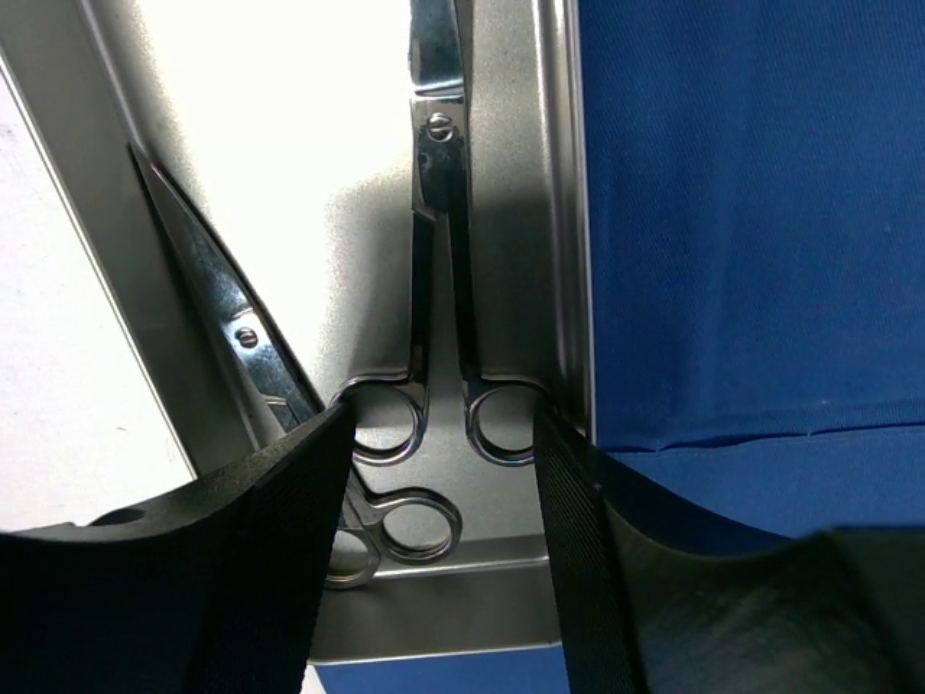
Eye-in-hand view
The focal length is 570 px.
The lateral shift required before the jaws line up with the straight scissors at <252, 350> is 47 mm left.
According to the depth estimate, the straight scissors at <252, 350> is 144 mm from the camera.
